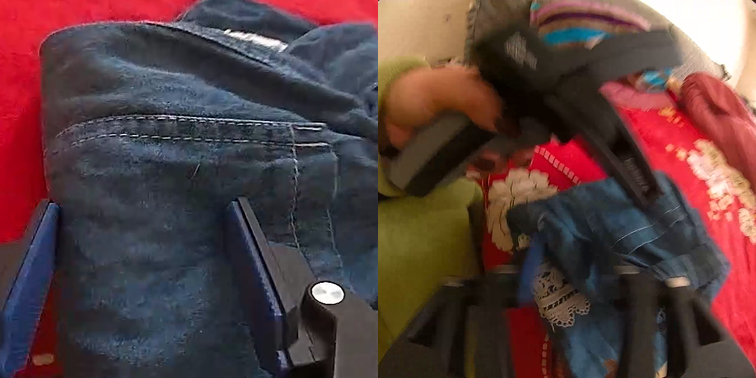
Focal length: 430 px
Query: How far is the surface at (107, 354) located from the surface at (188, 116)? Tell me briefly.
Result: The 3D distance between the surface at (107, 354) and the surface at (188, 116) comes to 6.8 centimeters.
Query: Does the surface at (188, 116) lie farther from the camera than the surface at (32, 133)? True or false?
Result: false
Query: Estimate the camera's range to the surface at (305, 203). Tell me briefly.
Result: The estimated depth of the surface at (305, 203) from the camera is 12.5 centimeters.
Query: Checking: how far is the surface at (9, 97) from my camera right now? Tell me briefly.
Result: Measured from the camera, the surface at (9, 97) is 14.8 centimeters away.
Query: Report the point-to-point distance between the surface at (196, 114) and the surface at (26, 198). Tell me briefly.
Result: A string stretched from the surface at (196, 114) to the surface at (26, 198) would measure 6.4 centimeters.
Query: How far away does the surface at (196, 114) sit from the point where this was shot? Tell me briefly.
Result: The depth of the surface at (196, 114) is 12.0 centimeters.
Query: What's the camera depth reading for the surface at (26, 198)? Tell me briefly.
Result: In camera coordinates, the surface at (26, 198) has a depth of 13.8 centimeters.
